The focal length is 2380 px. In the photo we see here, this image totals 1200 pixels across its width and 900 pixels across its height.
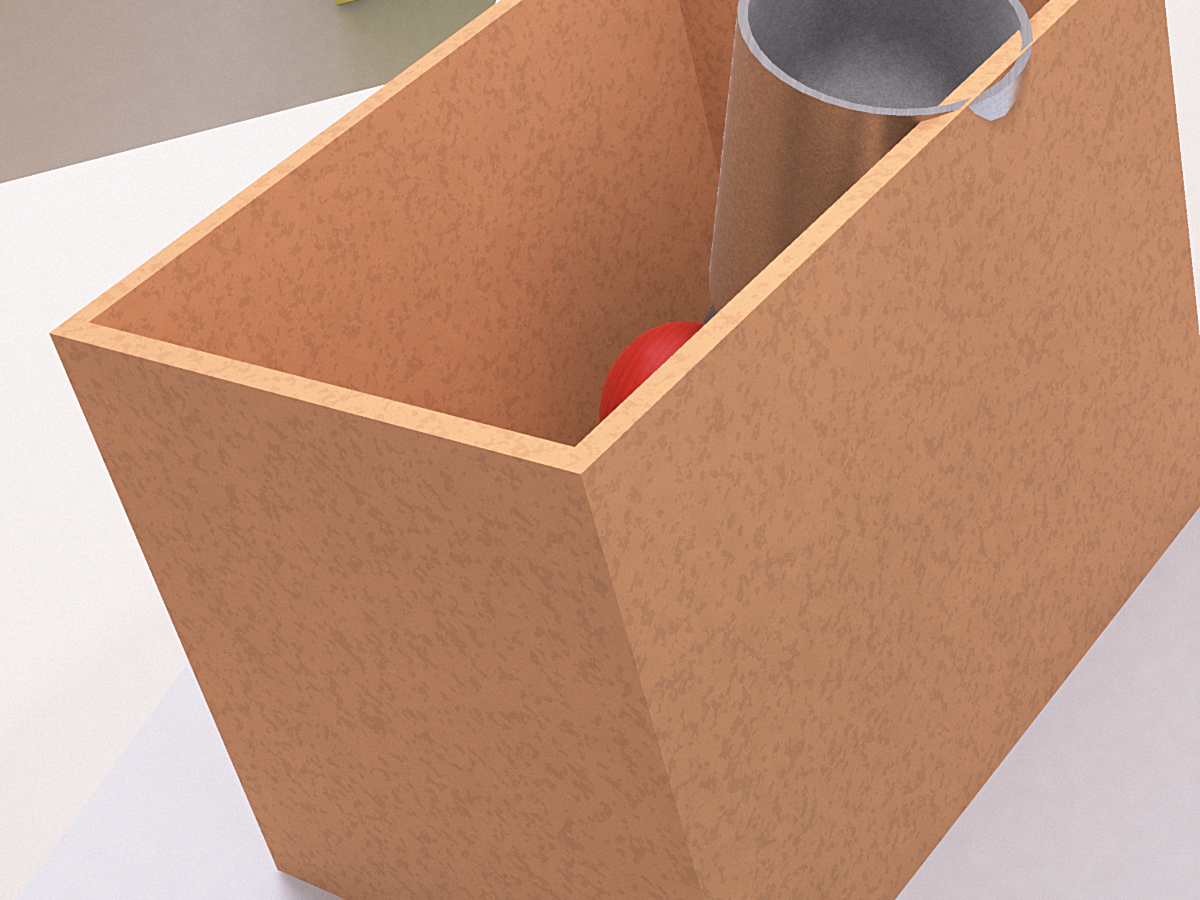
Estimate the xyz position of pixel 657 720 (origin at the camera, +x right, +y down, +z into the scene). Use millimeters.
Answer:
(15, 70, 614)

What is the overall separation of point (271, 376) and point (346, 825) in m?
0.183

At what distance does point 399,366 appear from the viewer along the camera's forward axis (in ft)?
2.610

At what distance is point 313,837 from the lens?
77.8 centimetres

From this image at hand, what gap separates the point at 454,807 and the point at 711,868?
93mm

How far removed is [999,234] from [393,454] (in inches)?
8.00

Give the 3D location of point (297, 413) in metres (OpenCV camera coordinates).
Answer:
(-0.080, -0.010, 0.631)

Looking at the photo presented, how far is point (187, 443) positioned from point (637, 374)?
0.580ft

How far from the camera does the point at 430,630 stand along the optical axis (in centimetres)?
65.4

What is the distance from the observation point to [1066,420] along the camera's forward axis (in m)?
0.760

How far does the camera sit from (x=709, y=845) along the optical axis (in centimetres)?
64.6

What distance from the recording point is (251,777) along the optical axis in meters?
0.780

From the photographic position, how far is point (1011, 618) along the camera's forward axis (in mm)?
758

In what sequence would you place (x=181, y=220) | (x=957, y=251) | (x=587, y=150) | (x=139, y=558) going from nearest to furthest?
1. (x=957, y=251)
2. (x=587, y=150)
3. (x=139, y=558)
4. (x=181, y=220)

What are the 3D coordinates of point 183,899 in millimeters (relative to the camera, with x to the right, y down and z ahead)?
(-141, 153, 809)

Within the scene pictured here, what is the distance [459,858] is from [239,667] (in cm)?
9.1

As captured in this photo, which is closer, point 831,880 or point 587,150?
point 831,880

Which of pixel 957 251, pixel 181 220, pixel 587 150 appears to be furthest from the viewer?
pixel 181 220

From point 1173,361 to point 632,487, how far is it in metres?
0.298

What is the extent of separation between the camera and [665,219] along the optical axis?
35.18 inches

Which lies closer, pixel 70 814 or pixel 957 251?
pixel 957 251

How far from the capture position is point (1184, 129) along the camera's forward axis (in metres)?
1.079

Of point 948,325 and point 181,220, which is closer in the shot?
point 948,325
